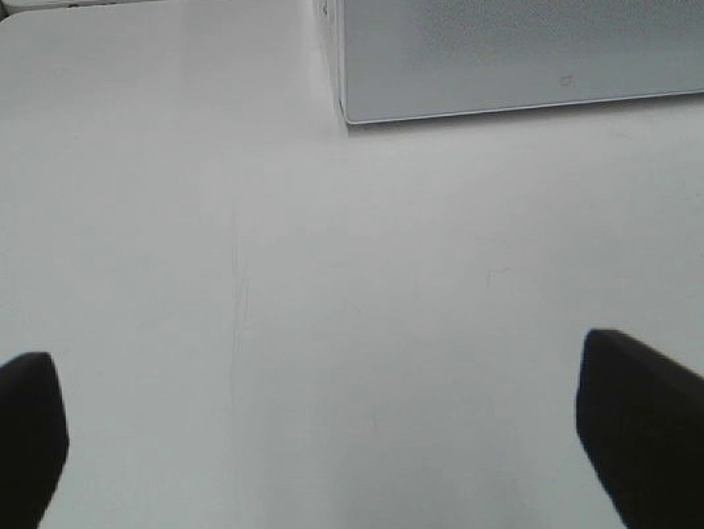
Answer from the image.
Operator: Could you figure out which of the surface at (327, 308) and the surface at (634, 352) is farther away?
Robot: The surface at (327, 308)
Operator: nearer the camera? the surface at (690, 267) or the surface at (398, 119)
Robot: The surface at (690, 267)
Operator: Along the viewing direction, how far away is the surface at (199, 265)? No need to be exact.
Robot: 0.46 m
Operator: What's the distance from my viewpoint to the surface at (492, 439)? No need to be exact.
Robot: 0.38 m
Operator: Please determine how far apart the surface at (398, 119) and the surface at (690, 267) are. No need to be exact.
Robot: 0.23 m
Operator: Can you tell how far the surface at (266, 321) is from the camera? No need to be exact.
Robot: 0.43 m
